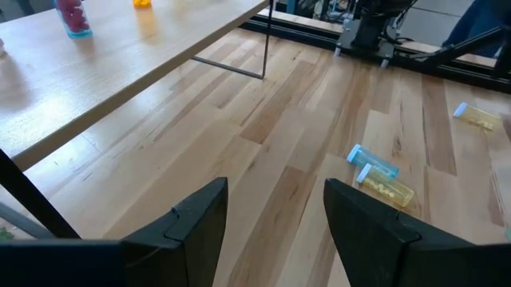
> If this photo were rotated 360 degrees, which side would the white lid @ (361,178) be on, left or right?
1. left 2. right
2
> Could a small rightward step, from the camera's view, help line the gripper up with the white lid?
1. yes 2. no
1
